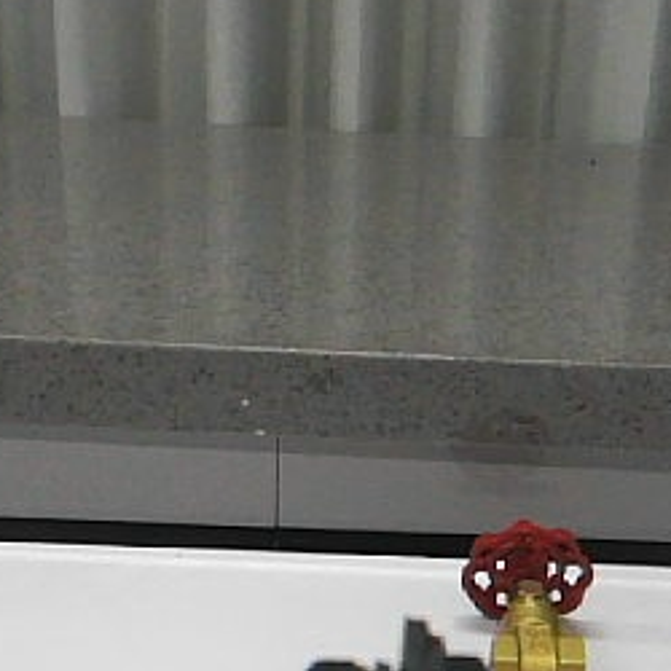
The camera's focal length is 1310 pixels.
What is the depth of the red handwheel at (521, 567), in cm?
52.8
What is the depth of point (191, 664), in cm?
51.1
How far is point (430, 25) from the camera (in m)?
1.09
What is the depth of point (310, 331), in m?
0.58
